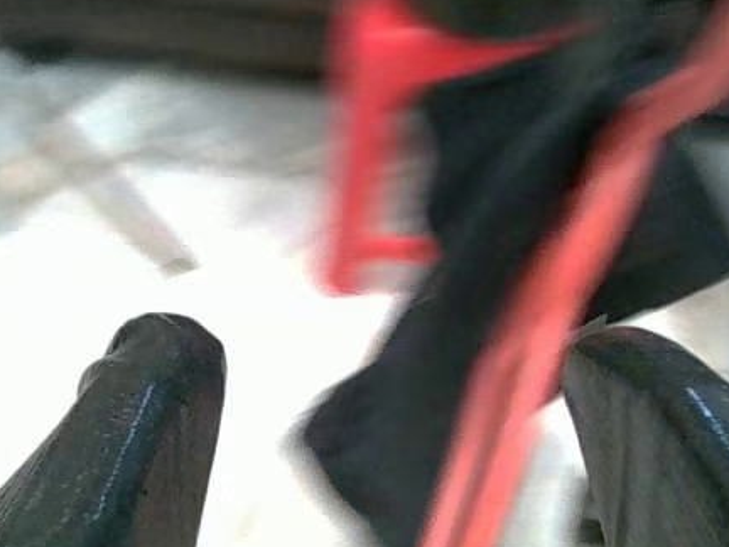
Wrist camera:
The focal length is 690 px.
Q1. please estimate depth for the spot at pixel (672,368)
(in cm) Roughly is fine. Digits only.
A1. 8

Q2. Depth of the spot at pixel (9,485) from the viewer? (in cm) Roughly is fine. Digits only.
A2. 6

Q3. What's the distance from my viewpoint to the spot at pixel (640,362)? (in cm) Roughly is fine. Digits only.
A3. 9

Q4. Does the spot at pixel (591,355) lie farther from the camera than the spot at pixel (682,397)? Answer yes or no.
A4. Yes

